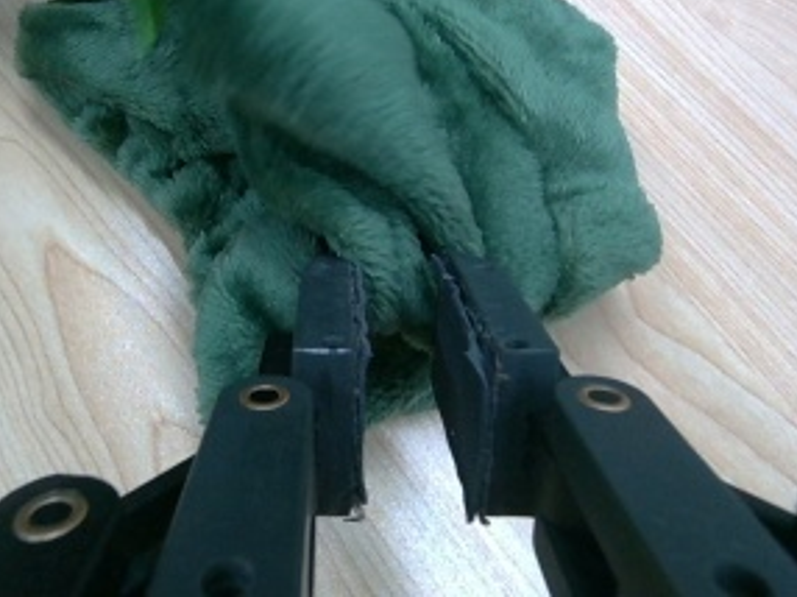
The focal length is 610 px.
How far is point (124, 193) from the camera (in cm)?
16.7
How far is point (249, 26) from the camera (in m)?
0.117
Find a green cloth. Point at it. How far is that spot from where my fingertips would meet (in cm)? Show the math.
Where the fingertips would meet: at (392, 297), depth: about 11.2 cm
Green cloth: at (360, 110), depth: about 9.7 cm
Forward = object depth - fingertip depth = 9.7 - 11.2 = -1.5 cm
Right of the fingertips: about -0.6 cm
Down from the fingertips: about -3.1 cm
Total distance = sqrt(forward^2 + right^2 + down^2) = sqrt((-1.5)^2 + (-0.6)^2 + (-3.1)^2) = 3.5 cm
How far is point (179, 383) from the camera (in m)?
0.145
